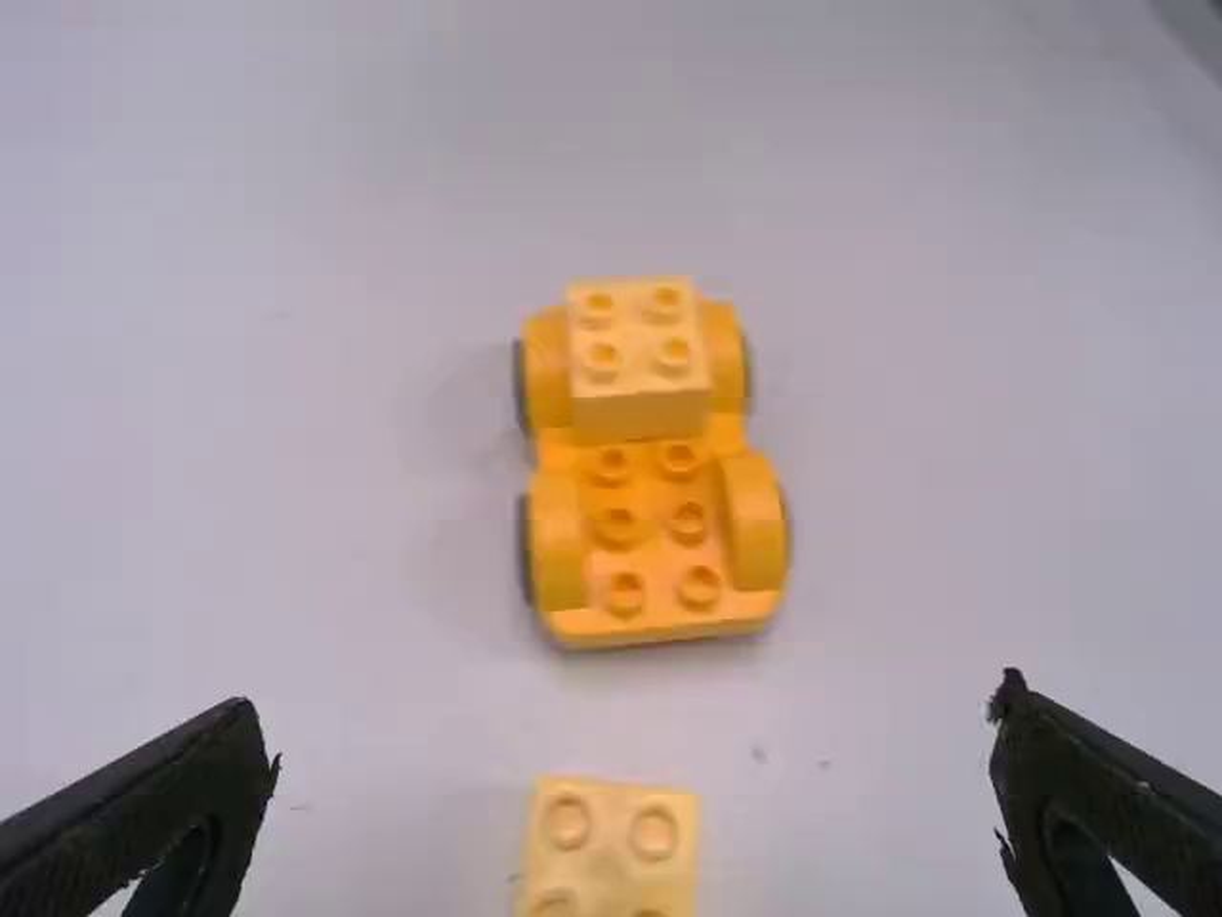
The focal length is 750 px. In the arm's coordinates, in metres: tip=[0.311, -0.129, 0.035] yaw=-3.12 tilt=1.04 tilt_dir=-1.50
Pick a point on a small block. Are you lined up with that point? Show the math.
Small block: at (611, 851)
Where the gripper would land, going straight down: (652, 801)
Offset right in the picture ~ -0.007 m
Offset up in the picture ~ -0.008 m
Picture right, in the arm's axes = (cos(yaw), sin(yaw)) = (cos(-3.12), sin(-3.12)) = (-1.000, -0.022)
Picture up, in the arm's axes = (-sin(yaw), cos(yaw)) = (0.022, -1.000)
Move = offset right * picture right + offset up * picture up = -0.007 * (-1.000, -0.022) + (-0.008) * (0.022, -1.000) = (0.007, 0.008) m
Target = tip + move = (0.311, -0.129) + (0.007, 0.008) = (0.318, -0.121) m
Distance to move = sqrt(0.007**2 + 0.008**2) = 0.011 m
Lined up (within 0.02 m)? 0.011 < 0.02, so yes
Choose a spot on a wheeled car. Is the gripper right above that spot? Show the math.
Wheeled car: at (650, 461)
Where the gripper would land, going straight down: (652, 801)
Offset right in the picture ~ 0.001 m
Offset up in the picture ~ 0.075 m
Picture right, in the arm's axes = (cos(yaw), sin(yaw)) = (cos(-3.12), sin(-3.12)) = (-1.000, -0.022)
Picture up, in the arm's axes = (-sin(yaw), cos(yaw)) = (0.022, -1.000)
Move = offset right * picture right + offset up * picture up = 0.001 * (-1.000, -0.022) + 0.075 * (0.022, -1.000) = (0.001, -0.075) m
Target = tip + move = (0.311, -0.129) + (0.001, -0.075) = (0.312, -0.204) m
Distance to move = sqrt(0.001**2 + (-0.075)**2) = 0.075 m
Lined up (within 0.02 m)? 0.075 >= 0.02, so no
